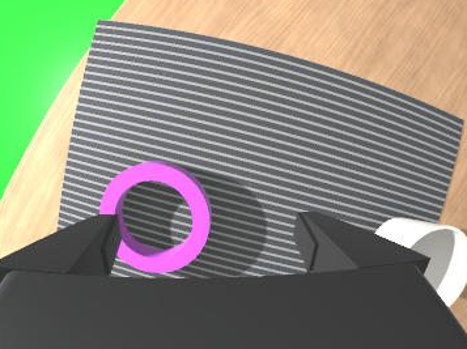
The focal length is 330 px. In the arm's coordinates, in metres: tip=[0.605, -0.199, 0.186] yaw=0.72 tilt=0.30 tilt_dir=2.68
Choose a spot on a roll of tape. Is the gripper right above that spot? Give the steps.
Roll of tape: at (187, 188)
Spot straight below the gripper: (222, 175)
Error right in the image ≈ -0.030 m
Error up in the image ≈ -0.010 m
Image right, in the arm's axes = (cos(yaw), sin(yaw)) = (cos(0.72), sin(0.72)) = (0.752, 0.659)
Image up, in the arm's axes = (-sin(yaw), cos(yaw)) = (-0.659, 0.752)
Move = error right · image right + error up · image up = -0.030 · (0.752, 0.659) + (-0.010) · (-0.659, 0.752) = (-0.016, -0.027) m
Target = tip + move = (0.605, -0.199) + (-0.016, -0.027) = (0.589, -0.226) m
Length of the move = √((-0.016)² + (-0.027)²) = 0.031 m
Lined up (within 0.02 m)? 0.031 ≥ 0.02, so no
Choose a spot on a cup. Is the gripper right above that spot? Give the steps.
Cup: at (440, 249)
Spot straight below the gripper: (222, 175)
Error right in the image ≈ 0.224 m
Error up in the image ≈ -0.068 m
Image right, in the arm's axes = (cos(yaw), sin(yaw)) = (cos(0.72), sin(0.72)) = (0.752, 0.659)
Image up, in the arm's axes = (-sin(yaw), cos(yaw)) = (-0.659, 0.752)
Move = error right · image right + error up · image up = 0.224 · (0.752, 0.659) + (-0.068) · (-0.659, 0.752) = (0.213, 0.096) m
Target = tip + move = (0.605, -0.199) + (0.213, 0.096) = (0.818, -0.103) m
Length of the move = √(0.213² + 0.096²) = 0.234 m
Lined up (within 0.02 m)? 0.234 ≥ 0.02, so no
